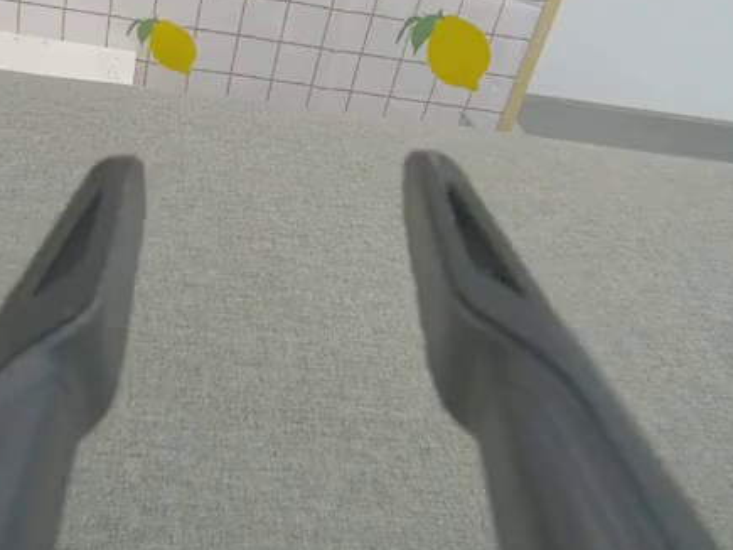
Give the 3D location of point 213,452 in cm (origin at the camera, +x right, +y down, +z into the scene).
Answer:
(-4.6, 5.2, 25.5)

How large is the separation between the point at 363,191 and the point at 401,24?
620 mm

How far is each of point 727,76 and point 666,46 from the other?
0.122 metres

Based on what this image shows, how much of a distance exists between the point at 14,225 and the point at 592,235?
0.262 metres

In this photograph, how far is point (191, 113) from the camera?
0.409 meters

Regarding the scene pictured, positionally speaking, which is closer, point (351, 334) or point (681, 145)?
point (351, 334)

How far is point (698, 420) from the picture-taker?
0.326m

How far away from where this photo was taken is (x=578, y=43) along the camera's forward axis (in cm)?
121.2

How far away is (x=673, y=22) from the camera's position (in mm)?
1220

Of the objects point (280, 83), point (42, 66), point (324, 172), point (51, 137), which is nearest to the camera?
point (51, 137)

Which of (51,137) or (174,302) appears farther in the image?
(51,137)

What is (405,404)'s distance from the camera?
0.291 metres

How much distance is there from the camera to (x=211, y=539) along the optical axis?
23.4cm

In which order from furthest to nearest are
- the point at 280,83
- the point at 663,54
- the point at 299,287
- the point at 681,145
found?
the point at 681,145 > the point at 663,54 > the point at 280,83 > the point at 299,287

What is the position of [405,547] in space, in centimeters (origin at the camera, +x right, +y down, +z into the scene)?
(0.9, 7.4, 25.0)

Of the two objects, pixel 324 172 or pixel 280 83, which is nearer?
pixel 324 172

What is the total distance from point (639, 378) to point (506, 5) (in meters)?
0.720

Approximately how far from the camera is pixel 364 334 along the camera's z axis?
12.24 inches

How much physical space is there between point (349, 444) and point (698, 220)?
26.5 centimetres

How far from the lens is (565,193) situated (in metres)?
0.442

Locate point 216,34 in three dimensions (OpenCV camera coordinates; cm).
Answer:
(-17.2, -27.7, 91.8)

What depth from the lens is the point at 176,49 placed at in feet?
3.020

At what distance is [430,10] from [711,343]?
0.673m
